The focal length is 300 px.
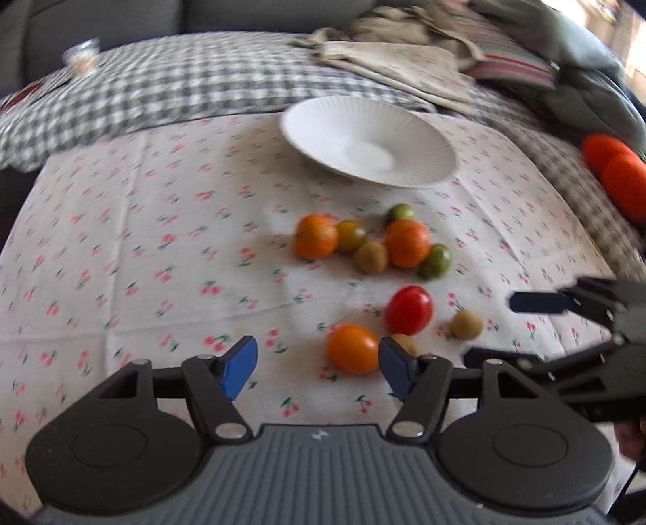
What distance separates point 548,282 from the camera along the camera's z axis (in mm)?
271

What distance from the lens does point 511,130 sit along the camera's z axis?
0.448 metres

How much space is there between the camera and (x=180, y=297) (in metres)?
0.214

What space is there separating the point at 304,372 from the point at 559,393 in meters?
0.158

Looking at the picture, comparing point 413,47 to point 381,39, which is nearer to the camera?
point 413,47

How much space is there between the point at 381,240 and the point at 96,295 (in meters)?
0.260

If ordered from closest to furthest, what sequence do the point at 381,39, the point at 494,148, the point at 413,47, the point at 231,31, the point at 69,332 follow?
the point at 69,332
the point at 494,148
the point at 413,47
the point at 381,39
the point at 231,31

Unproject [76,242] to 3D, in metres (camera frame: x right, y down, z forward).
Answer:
(-0.243, -0.029, 0.227)

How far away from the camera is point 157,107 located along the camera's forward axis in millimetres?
337

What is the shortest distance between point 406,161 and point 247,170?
0.194 metres

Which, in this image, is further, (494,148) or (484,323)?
(494,148)

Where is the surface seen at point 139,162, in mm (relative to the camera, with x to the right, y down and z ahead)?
(-221, -134, 305)

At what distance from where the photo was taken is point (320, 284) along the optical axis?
0.774 feet

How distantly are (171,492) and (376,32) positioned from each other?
84.2 centimetres

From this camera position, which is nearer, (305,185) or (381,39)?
(305,185)

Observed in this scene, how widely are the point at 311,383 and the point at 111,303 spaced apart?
0.556ft

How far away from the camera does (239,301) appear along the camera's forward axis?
0.724ft

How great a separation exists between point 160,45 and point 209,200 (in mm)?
613

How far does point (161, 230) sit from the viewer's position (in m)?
0.250

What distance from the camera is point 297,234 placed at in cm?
23.5

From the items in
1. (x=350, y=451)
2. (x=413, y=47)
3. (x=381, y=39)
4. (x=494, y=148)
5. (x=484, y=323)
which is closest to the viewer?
(x=350, y=451)

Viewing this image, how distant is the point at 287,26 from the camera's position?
0.644m

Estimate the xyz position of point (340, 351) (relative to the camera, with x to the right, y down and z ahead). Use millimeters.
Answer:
(13, 50, 184)
